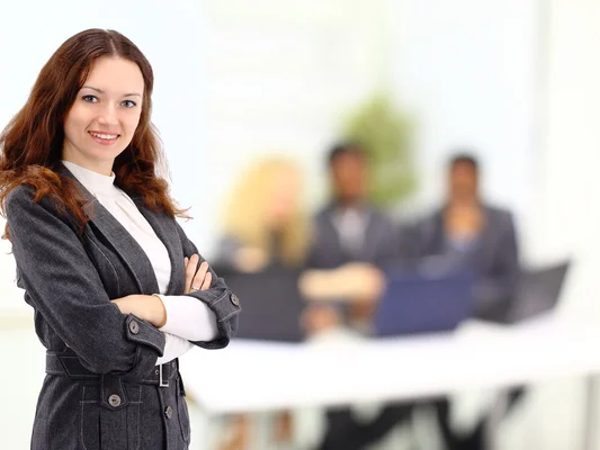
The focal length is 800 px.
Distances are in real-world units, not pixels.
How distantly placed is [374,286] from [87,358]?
2.68 m

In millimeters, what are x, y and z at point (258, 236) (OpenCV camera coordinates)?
(-181, 51, 3475)

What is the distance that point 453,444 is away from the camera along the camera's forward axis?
11.6ft

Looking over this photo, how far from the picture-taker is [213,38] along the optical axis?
6.78m

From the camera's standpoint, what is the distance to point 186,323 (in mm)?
935

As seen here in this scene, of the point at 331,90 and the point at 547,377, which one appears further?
the point at 331,90

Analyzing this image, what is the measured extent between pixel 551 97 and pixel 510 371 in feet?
8.83

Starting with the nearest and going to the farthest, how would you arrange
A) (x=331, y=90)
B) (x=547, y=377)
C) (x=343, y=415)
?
(x=547, y=377) → (x=343, y=415) → (x=331, y=90)

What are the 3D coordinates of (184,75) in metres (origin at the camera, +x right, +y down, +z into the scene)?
(-0.25, -0.32, 1.72)

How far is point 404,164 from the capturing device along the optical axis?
704cm

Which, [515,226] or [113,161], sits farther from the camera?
[515,226]

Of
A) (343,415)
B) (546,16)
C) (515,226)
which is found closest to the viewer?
(343,415)

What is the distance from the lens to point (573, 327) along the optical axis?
343 centimetres

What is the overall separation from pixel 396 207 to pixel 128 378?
601 centimetres

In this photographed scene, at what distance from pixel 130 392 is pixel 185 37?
1.10 meters

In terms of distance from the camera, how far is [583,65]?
448 cm

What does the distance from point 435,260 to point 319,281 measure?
908mm

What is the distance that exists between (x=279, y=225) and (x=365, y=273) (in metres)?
0.44

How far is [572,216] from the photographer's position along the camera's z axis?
463cm

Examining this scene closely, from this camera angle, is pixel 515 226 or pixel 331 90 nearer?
pixel 515 226

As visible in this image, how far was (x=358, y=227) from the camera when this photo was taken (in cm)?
413

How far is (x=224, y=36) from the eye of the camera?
685 centimetres

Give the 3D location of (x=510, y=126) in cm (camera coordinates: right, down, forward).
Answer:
(152, -71, 577)
